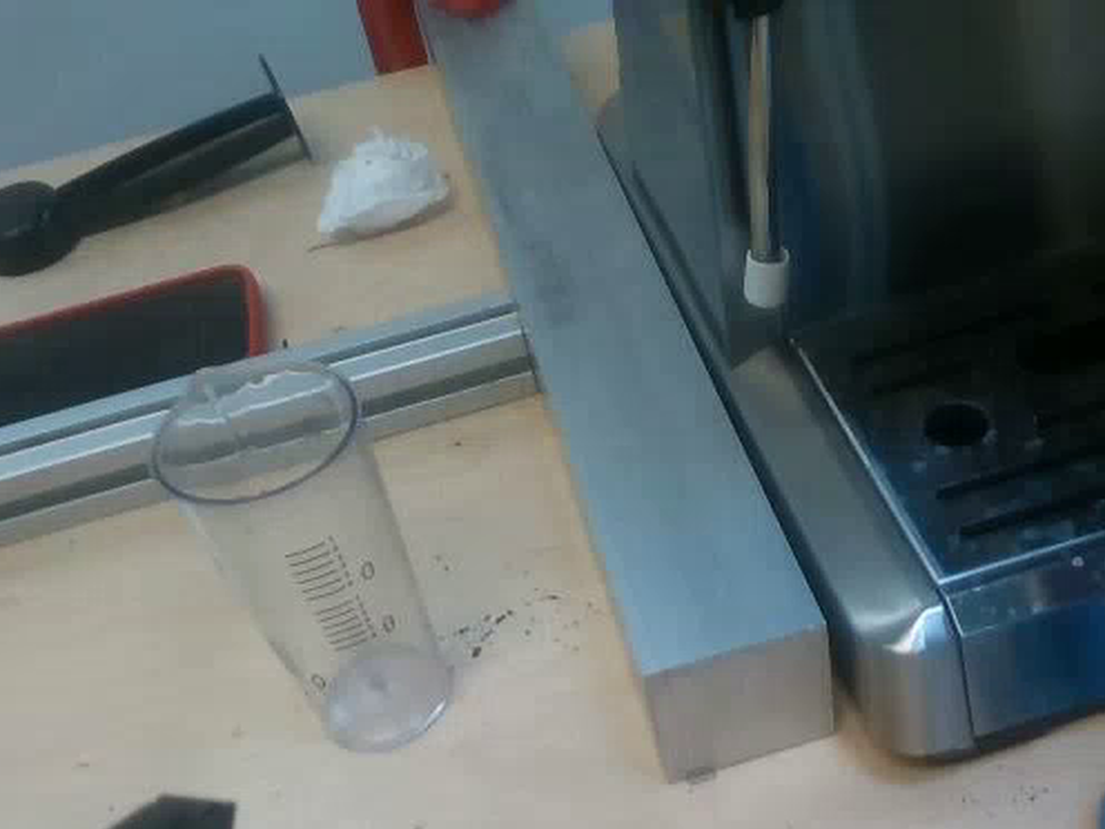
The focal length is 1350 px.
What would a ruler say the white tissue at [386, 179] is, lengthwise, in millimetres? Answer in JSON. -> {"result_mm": 54}
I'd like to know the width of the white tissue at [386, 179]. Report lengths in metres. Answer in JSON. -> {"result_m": 0.035}
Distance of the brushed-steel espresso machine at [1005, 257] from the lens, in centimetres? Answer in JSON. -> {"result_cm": 43.3}
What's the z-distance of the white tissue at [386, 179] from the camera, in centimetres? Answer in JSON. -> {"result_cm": 59.0}
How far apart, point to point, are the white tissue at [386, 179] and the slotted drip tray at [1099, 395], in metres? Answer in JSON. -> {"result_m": 0.337}
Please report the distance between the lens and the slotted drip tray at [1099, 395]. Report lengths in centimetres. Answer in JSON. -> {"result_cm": 39.3}
